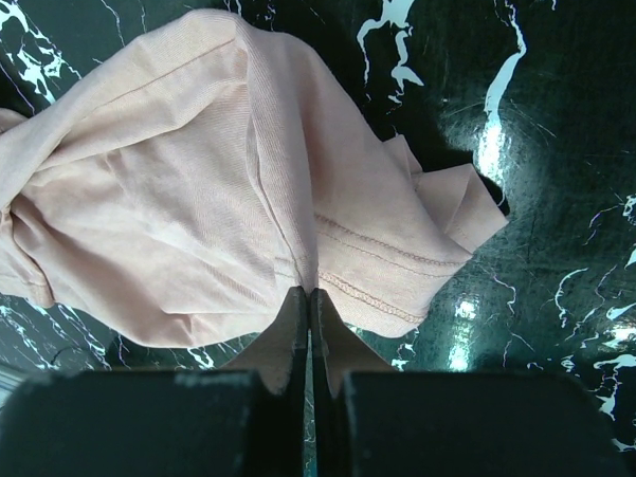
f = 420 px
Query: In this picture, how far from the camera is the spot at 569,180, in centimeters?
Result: About 17.2 centimeters from the camera.
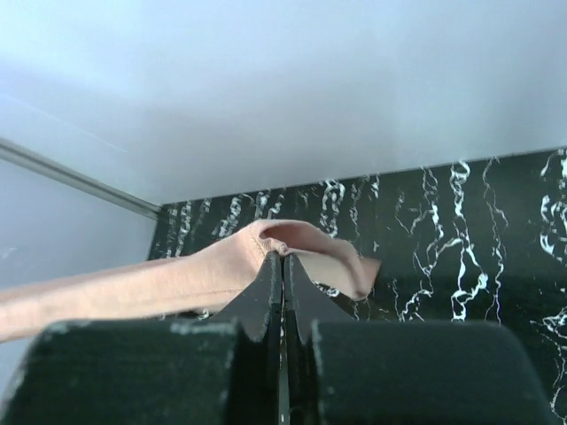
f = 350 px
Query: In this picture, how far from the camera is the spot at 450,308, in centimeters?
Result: About 47.2 centimeters from the camera.
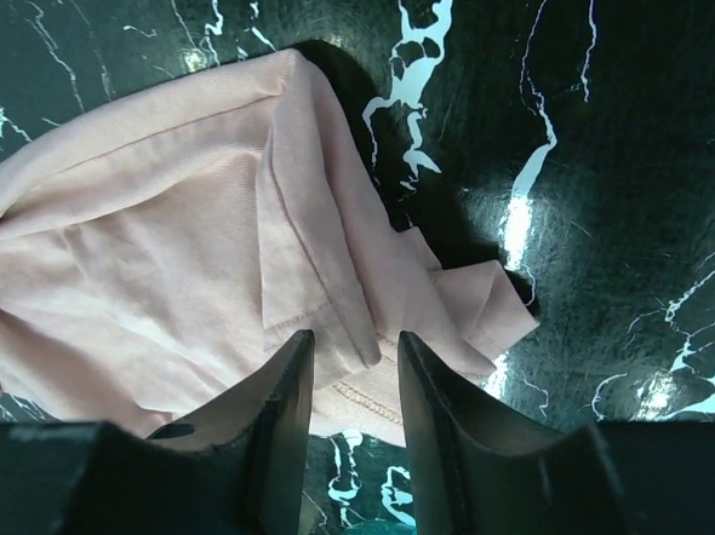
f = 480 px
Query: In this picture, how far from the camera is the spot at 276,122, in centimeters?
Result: About 15.2 centimeters from the camera.
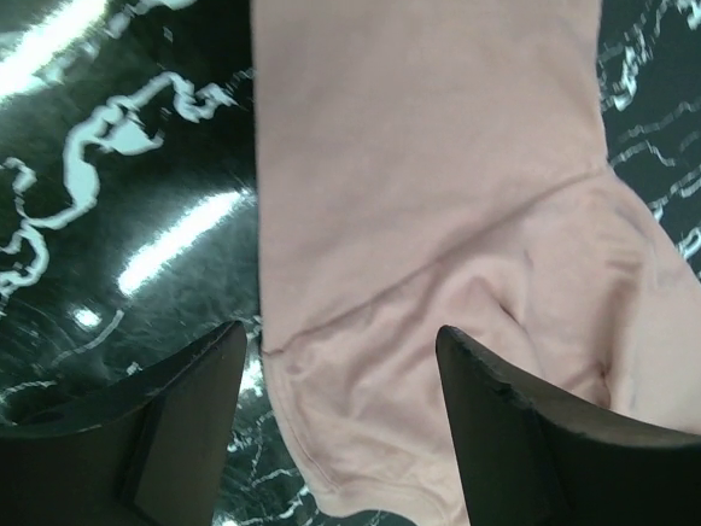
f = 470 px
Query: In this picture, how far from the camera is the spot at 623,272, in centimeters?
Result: About 31.8 centimeters from the camera.
